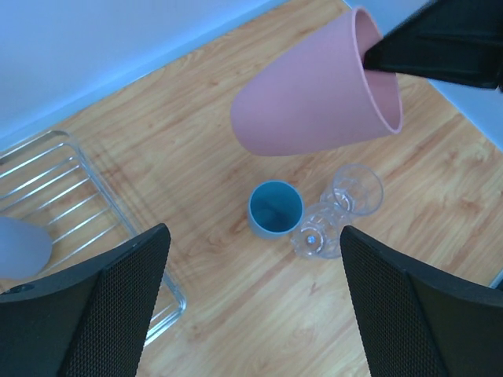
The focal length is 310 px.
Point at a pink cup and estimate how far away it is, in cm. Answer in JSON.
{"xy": [315, 101], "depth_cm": 17.4}
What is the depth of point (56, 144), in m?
0.522
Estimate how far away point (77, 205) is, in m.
0.492
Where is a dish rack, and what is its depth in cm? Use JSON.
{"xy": [53, 188], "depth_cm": 49.6}
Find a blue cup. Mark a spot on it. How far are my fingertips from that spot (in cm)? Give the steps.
Where the fingertips would meet: at (254, 233), depth ≈ 14.9 cm
Blue cup: at (275, 202), depth ≈ 48.7 cm
Ahead = object depth - fingertip depth = 48.7 - 14.9 = 33.8 cm
Right of the fingertips ≈ 3.1 cm
Down from the fingertips ≈ -0.2 cm
Straight-line distance = √(ahead² + right² + down²) = √(33.8² + 3.1² + (-0.2)²) = 33.9 cm
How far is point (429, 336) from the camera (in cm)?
7.6
